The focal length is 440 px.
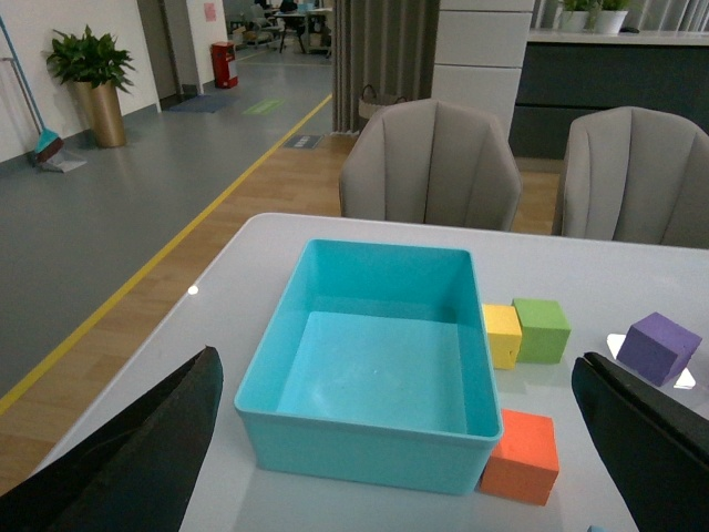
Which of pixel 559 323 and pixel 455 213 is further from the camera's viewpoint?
pixel 455 213

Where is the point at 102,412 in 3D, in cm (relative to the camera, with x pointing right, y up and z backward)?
(-29.0, -16.2, -50.7)

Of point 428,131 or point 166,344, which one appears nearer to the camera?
point 166,344

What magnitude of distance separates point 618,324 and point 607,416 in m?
0.658

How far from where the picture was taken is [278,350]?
505 millimetres

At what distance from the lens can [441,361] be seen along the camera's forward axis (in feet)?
1.890

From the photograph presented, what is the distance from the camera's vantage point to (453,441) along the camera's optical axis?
36.8cm

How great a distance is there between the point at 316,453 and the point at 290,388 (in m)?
0.135

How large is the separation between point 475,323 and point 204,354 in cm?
45.7

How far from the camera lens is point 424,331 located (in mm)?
626

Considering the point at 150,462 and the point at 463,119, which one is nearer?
the point at 150,462

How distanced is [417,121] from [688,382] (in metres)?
0.693

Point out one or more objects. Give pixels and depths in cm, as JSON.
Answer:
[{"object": "turquoise bin", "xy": [366, 464], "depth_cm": 41.2}]

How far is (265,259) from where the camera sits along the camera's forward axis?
807 millimetres

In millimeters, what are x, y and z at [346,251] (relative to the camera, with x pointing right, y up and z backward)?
(-11, 31, -647)

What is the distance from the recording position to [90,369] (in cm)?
156.9

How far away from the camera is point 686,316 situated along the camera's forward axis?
66.8 cm

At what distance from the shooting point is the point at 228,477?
0.442m
